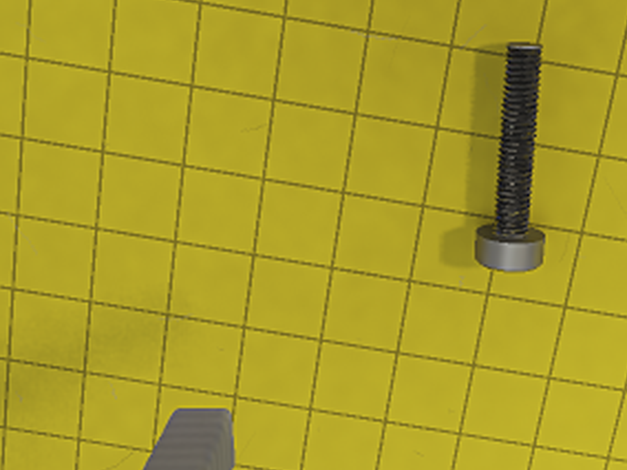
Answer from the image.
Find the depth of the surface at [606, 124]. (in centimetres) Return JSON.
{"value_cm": 22.4}

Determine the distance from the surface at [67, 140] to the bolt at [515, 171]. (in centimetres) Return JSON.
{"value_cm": 10.0}

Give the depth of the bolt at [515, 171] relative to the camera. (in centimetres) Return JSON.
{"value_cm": 21.9}

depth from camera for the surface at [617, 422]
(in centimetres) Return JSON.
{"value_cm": 24.4}

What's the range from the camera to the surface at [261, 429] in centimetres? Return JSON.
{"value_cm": 25.6}

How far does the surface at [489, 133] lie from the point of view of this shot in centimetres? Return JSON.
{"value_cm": 22.8}

